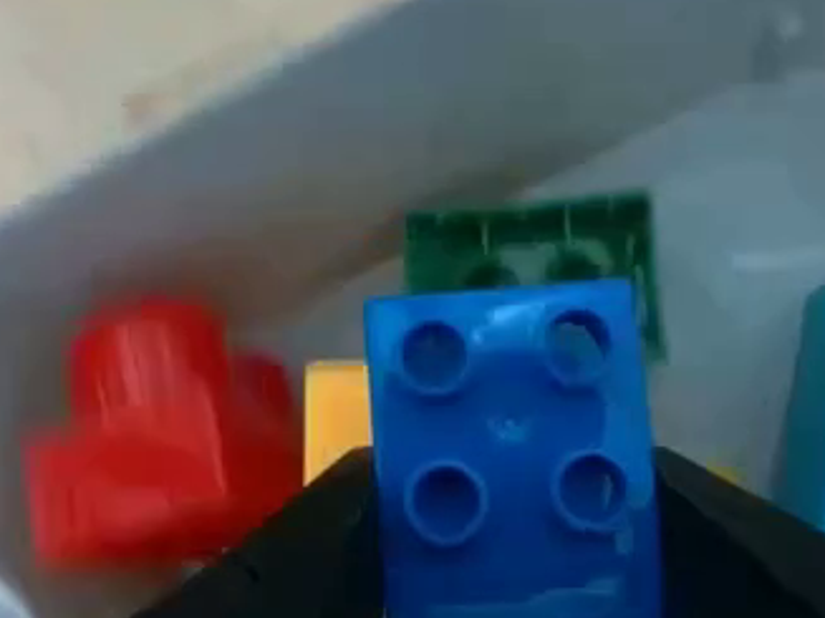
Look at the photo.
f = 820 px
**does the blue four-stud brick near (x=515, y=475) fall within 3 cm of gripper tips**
Yes.

